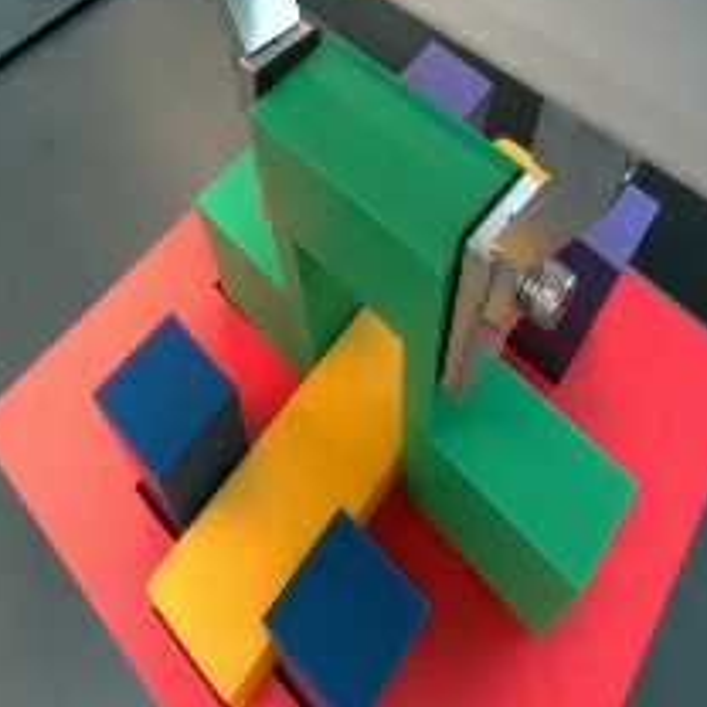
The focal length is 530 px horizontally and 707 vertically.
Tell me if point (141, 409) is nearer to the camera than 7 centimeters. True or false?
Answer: false
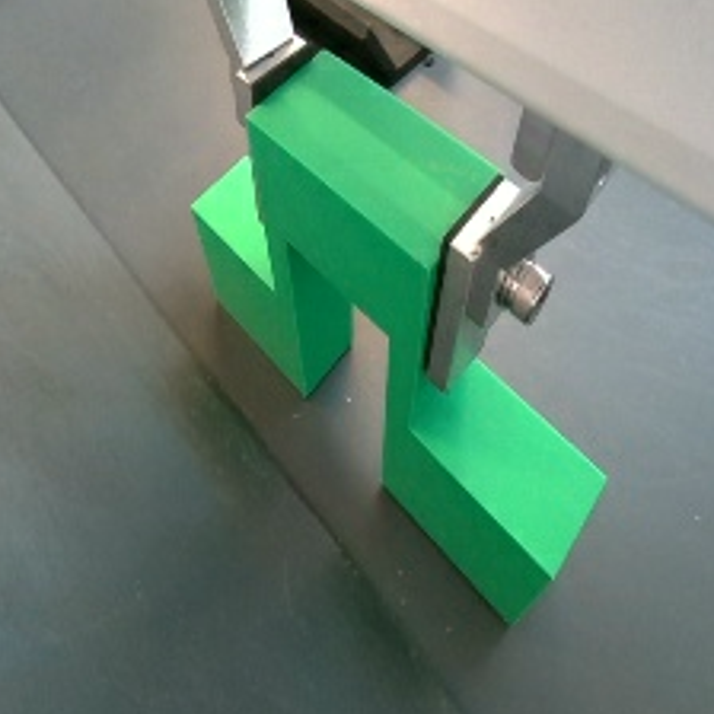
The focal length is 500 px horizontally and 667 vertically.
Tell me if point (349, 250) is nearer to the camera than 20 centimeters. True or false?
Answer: true
